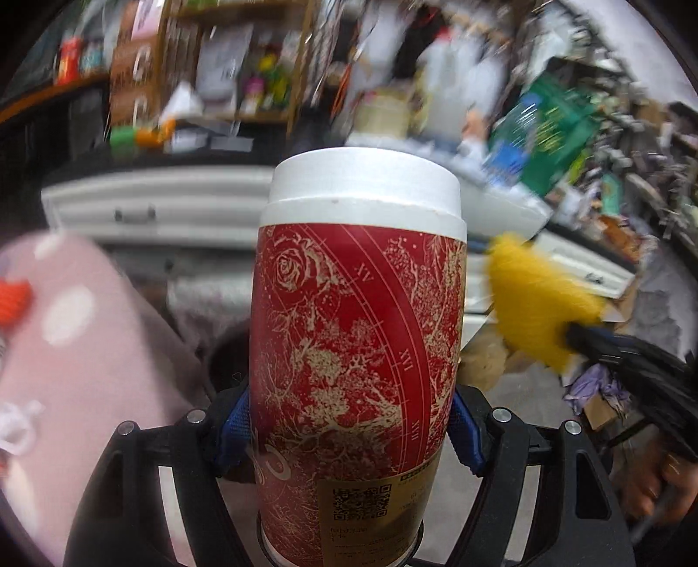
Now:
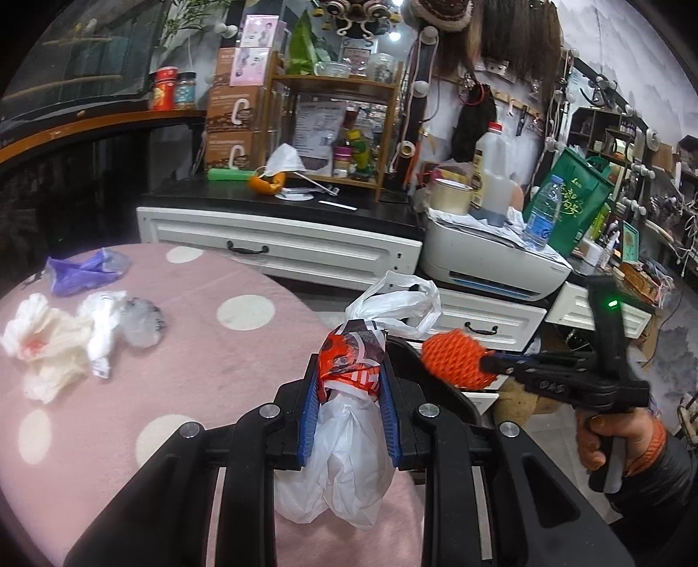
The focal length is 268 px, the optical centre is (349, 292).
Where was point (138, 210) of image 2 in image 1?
[42, 194]
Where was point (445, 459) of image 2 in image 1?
on the gripper
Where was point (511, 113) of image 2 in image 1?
[470, 37]
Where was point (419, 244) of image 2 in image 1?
hidden
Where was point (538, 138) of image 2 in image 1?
[505, 66]
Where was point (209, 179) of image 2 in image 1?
[111, 144]
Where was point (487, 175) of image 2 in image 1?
[432, 92]
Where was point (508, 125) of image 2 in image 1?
[467, 49]
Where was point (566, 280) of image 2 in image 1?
[540, 231]
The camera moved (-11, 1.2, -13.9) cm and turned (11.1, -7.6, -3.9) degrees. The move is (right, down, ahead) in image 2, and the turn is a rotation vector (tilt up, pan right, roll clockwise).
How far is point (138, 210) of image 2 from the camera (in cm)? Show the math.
In image 1: (42, 194)
Lens distortion: too large to triangulate
Estimated depth ≈ 55.8 cm
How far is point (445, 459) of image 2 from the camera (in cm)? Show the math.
In image 1: it moves with the camera, so can't triangulate
Estimated depth ≈ 5.4 cm
